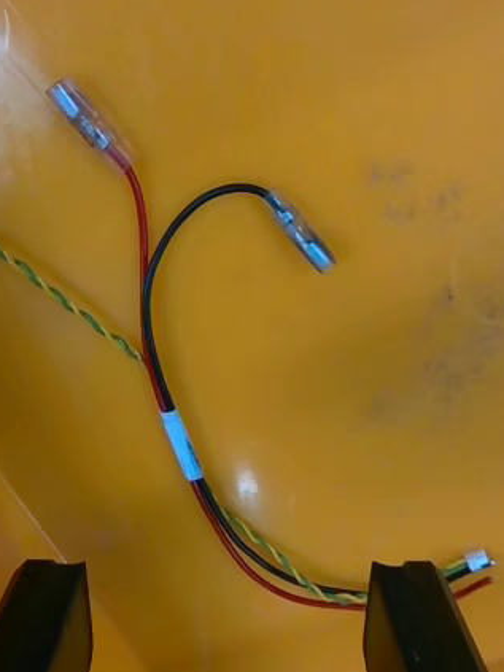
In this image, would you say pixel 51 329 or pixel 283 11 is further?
pixel 51 329

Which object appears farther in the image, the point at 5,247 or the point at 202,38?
the point at 5,247

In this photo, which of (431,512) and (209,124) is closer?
(209,124)

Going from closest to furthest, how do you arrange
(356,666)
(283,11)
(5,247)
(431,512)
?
(283,11)
(5,247)
(431,512)
(356,666)

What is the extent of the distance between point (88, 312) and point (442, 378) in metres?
0.091

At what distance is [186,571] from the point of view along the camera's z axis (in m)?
0.194

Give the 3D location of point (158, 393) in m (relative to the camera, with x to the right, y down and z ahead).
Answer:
(-0.024, 0.014, 0.163)

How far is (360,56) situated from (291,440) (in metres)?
0.098

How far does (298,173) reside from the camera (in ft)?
0.452

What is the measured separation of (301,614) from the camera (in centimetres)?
20.2

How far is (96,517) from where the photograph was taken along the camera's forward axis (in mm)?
185

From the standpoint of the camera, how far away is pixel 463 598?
0.651 feet

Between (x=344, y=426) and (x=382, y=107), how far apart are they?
0.082 m

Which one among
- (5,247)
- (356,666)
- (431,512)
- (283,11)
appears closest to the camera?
(283,11)

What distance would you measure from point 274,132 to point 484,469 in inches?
4.22

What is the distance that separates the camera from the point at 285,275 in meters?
0.149

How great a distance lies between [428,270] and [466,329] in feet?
0.062

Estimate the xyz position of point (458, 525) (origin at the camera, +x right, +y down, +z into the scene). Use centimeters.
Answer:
(5.8, 5.3, 18.4)

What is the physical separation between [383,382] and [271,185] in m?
0.059

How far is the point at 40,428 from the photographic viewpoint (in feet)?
0.560

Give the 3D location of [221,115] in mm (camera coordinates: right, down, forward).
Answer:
(-6, -48, 132)

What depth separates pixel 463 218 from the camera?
142mm

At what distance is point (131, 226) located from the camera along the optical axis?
5.66 inches
